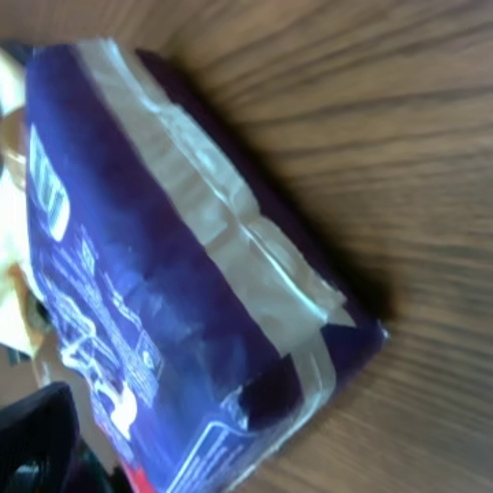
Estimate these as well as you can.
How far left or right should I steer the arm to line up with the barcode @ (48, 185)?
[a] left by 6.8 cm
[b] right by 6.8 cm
[a]
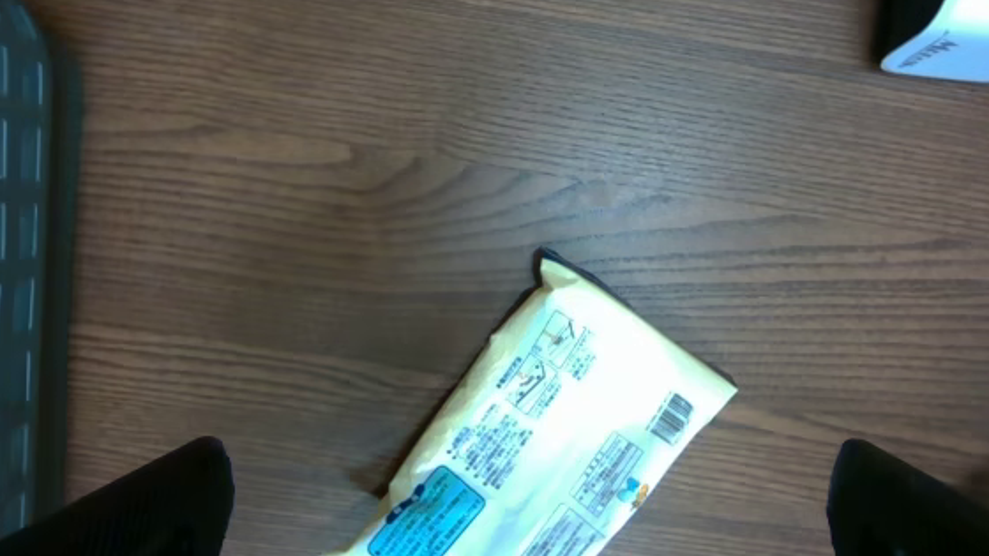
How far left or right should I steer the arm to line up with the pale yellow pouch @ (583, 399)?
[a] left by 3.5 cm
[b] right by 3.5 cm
[b]
